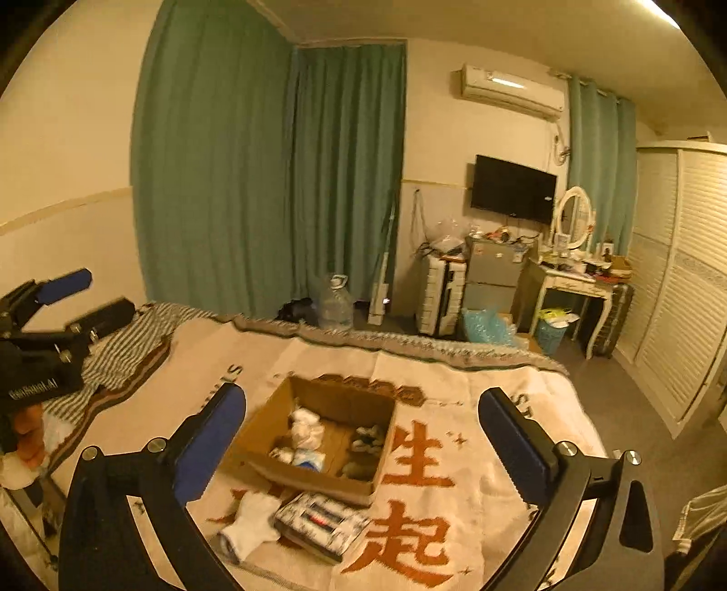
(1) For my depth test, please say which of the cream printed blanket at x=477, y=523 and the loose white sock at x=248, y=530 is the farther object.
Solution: cream printed blanket
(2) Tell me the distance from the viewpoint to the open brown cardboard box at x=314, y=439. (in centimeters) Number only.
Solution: 47.1
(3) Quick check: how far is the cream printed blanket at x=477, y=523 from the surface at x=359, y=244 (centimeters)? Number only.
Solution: 219.3
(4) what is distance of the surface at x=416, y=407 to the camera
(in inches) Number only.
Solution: 23.2
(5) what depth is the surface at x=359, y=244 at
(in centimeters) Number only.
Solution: 233.6
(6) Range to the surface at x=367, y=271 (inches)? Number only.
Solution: 95.6
